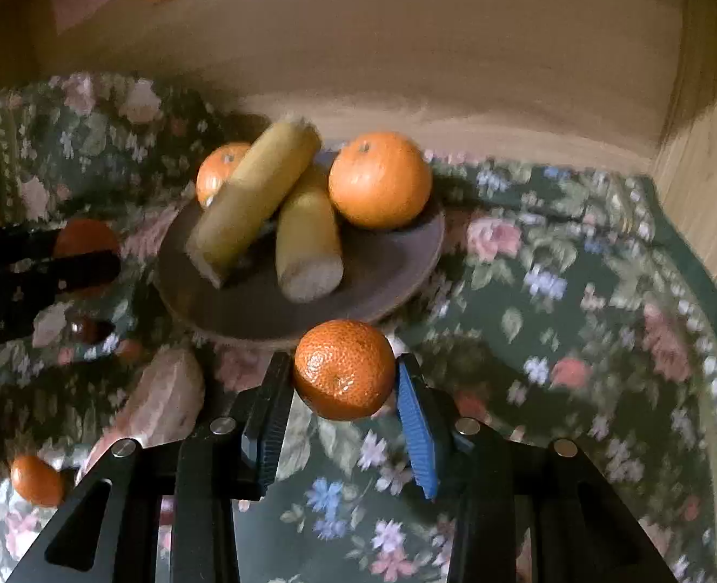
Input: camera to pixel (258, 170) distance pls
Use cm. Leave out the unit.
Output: 17.7
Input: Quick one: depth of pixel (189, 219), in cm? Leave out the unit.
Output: 22.7
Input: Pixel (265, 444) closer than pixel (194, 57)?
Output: Yep
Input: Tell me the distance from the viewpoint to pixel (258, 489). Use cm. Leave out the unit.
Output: 6.5
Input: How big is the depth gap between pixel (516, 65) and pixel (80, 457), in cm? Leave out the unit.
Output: 8.7
